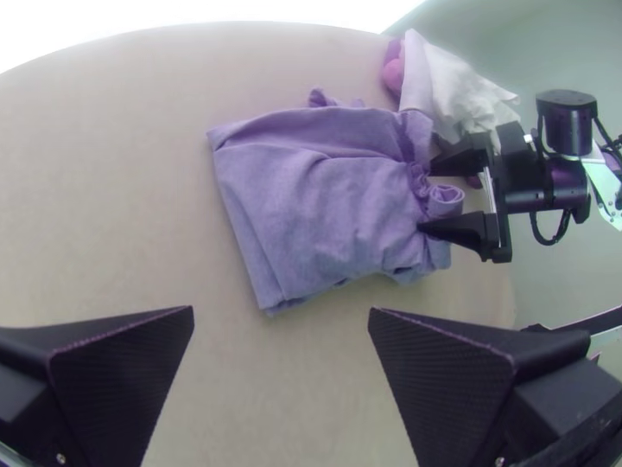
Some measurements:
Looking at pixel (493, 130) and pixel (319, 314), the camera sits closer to pixel (319, 314).
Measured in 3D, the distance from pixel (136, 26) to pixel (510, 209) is 0.434 m.
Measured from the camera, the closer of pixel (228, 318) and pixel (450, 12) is pixel (228, 318).
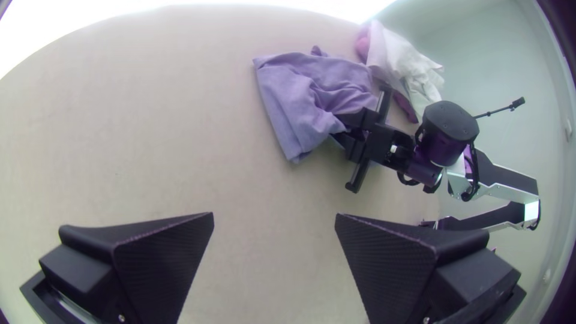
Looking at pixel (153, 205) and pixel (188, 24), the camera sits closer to pixel (153, 205).
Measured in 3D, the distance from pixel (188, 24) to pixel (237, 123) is 0.183 m.
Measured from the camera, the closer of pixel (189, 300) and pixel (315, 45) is pixel (189, 300).
